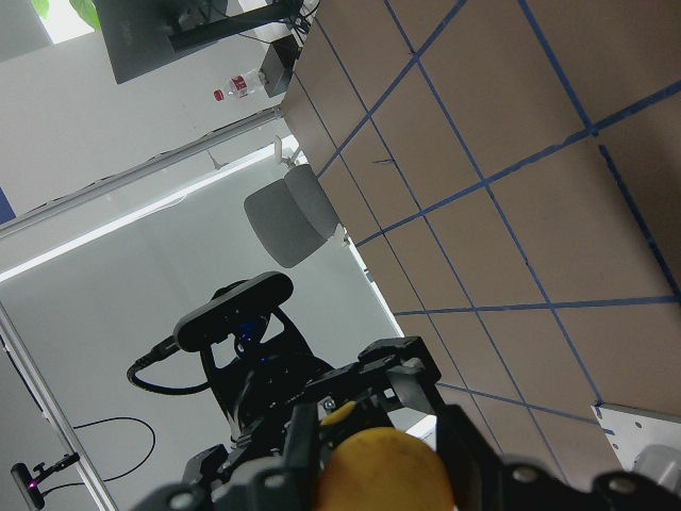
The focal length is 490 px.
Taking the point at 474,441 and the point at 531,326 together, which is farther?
the point at 531,326

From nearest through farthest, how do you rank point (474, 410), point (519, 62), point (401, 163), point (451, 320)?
point (519, 62) → point (401, 163) → point (451, 320) → point (474, 410)

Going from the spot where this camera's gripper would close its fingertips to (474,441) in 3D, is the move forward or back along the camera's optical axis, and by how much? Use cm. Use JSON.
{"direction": "back", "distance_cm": 3.0}

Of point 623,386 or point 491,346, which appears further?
point 491,346

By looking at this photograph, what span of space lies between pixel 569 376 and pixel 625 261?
322 millimetres

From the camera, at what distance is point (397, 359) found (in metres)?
0.285

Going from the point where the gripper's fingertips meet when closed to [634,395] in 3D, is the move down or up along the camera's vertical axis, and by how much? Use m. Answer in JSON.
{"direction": "down", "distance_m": 0.164}

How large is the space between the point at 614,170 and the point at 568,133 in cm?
7.5

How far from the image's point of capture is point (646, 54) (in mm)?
509

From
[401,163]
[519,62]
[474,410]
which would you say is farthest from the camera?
[474,410]

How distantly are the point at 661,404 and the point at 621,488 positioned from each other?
30.80 inches

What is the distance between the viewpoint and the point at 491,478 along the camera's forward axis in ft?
0.366

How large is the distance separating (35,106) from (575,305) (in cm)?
292.0

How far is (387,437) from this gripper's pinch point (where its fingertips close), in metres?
0.019

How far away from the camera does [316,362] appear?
326 mm

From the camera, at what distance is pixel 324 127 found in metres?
1.289

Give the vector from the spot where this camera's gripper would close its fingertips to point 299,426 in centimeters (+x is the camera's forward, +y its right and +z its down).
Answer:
(-1.9, -2.4, -0.9)

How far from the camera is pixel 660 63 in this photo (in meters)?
0.500

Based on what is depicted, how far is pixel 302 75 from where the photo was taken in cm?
124.2

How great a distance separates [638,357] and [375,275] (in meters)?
0.848

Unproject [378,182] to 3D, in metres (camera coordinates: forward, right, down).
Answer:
(1.181, 0.085, -0.174)

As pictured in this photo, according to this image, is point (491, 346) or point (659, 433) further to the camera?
point (491, 346)

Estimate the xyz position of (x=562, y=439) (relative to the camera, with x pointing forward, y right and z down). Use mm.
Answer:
(1036, 461, 385)

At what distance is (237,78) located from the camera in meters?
1.542

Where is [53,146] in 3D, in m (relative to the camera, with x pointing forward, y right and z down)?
(2.702, -1.582, -0.598)

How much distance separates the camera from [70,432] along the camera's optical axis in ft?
4.595

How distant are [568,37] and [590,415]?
67.4 centimetres
